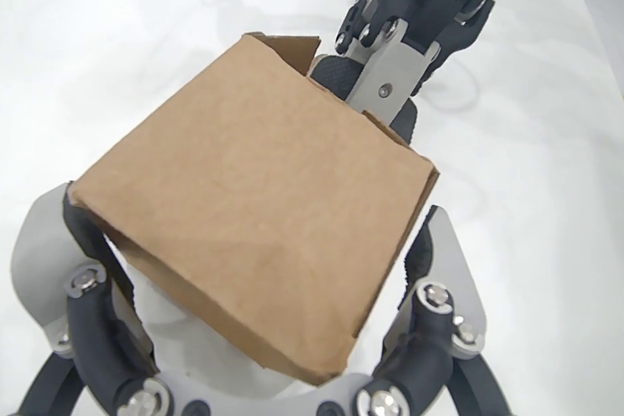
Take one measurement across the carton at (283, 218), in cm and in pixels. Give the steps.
True span ≈ 8.9 cm
Endpoints: (145, 119), (378, 287)
Span in the image = √((378 - 145)² + (287 - 119)²) = 287 px
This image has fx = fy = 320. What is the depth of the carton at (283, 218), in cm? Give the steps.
Distance = focal length × true span / span in the image = 320 × 8.9 / 287 = 9.9 cm
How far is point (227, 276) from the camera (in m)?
0.09
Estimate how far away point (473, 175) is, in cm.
22.0
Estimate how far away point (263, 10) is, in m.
0.24
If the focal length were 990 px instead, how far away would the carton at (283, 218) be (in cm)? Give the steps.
Distance = focal length × true span / span in the image = 990 × 8.9 / 287 = 30.7 cm
